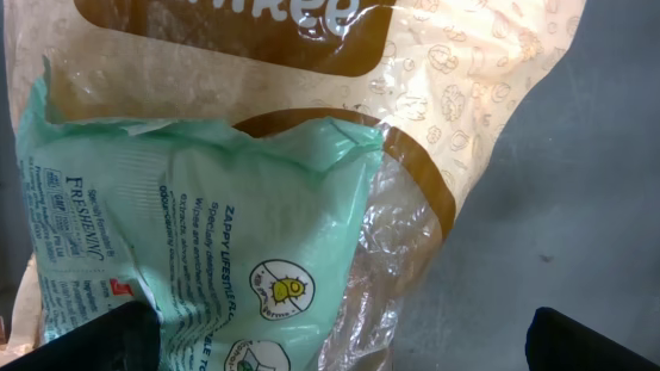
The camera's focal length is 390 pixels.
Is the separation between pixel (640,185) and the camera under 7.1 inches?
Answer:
Yes.
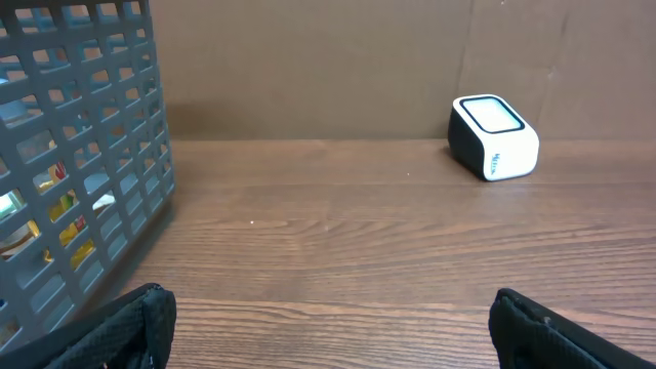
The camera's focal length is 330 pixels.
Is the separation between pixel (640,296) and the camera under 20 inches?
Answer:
Yes.
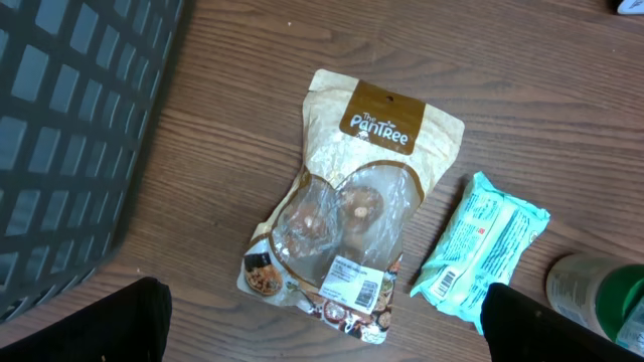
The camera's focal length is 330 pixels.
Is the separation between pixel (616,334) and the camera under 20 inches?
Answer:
Yes.
